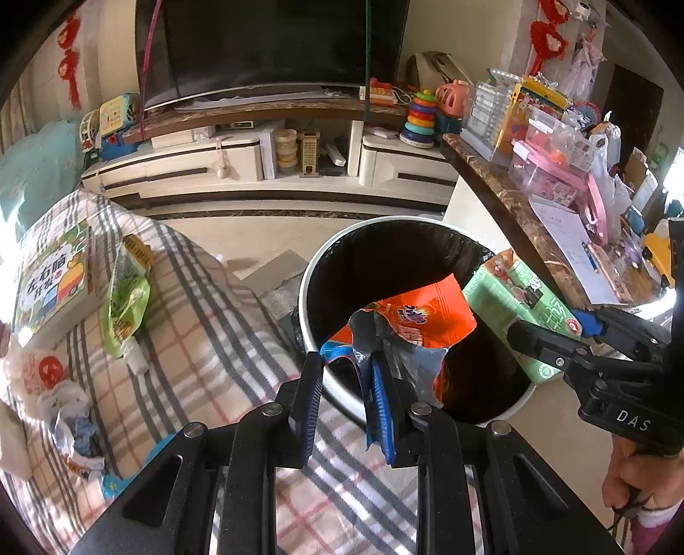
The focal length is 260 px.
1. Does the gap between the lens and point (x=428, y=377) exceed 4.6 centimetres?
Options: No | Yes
Yes
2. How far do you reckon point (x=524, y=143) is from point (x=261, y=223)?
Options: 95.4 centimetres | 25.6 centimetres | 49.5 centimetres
95.4 centimetres
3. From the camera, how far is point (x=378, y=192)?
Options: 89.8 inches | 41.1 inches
41.1 inches
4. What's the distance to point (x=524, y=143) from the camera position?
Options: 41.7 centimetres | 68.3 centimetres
41.7 centimetres
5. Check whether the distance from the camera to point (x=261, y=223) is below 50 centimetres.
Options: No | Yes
No
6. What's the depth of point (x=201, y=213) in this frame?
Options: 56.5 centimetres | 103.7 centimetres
103.7 centimetres
